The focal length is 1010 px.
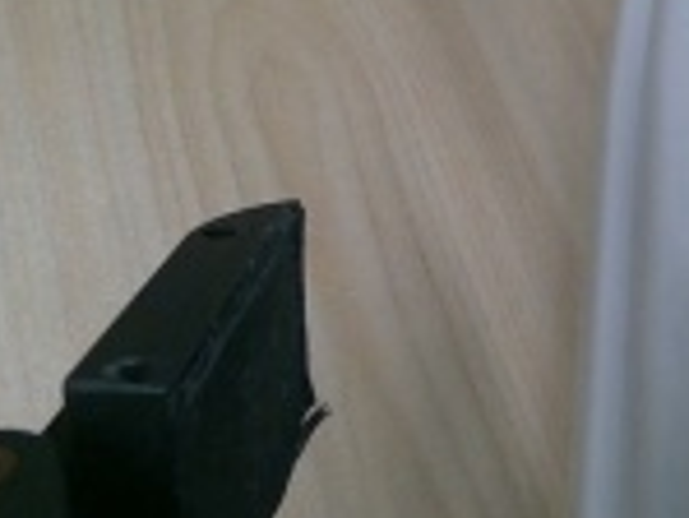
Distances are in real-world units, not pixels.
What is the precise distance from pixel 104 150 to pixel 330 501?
69 millimetres

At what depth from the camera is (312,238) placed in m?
0.164

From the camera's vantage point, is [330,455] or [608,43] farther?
[608,43]

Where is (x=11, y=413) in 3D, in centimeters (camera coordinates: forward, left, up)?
(15.7, 4.8, -2.2)

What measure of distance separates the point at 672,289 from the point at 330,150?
0.065 metres

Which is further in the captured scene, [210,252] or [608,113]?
[608,113]

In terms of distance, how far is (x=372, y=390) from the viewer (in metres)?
0.154

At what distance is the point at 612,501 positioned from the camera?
12.6 centimetres

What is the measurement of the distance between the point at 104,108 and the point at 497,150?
67mm

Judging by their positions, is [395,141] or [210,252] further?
[395,141]

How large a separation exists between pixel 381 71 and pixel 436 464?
6.8 centimetres

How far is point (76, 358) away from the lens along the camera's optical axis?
16.0cm

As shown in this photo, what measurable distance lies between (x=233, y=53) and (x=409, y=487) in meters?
0.080

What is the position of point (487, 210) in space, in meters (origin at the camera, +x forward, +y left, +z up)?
(0.163, -0.024, 0.008)

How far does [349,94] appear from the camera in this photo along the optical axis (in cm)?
17.2

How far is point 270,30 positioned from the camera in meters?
0.178

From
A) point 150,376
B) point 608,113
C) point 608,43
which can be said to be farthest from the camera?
point 608,43

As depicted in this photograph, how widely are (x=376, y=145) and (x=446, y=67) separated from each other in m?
0.019

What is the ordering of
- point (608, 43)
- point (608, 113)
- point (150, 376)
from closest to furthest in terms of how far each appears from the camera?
1. point (150, 376)
2. point (608, 113)
3. point (608, 43)

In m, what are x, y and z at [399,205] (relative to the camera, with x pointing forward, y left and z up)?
(0.164, -0.009, 0.009)

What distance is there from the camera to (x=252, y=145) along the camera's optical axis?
0.170 meters

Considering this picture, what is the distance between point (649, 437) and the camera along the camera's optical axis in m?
0.121

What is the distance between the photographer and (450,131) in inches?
6.62
